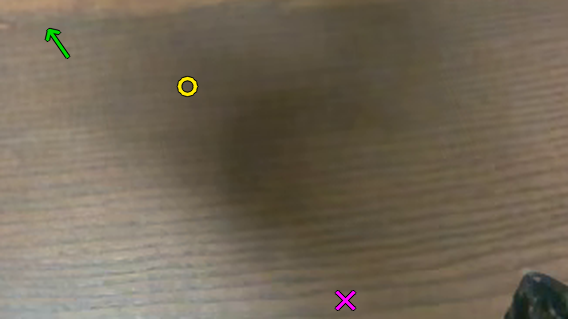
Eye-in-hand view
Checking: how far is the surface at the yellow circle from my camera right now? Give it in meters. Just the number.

0.272

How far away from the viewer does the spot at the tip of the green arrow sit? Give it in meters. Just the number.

0.269

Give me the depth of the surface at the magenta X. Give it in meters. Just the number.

0.258

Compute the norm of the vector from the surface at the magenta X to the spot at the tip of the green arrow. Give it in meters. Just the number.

0.192

